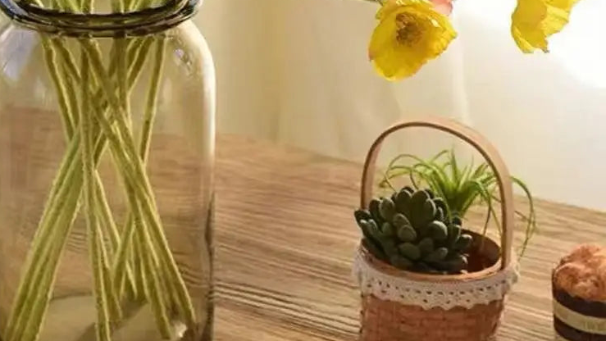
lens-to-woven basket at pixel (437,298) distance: 177 cm.
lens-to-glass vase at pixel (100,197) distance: 175 cm.
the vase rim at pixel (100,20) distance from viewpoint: 170 cm.
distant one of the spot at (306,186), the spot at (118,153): The spot at (306,186).
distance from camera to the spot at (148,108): 175 cm.
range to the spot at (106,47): 173 cm.
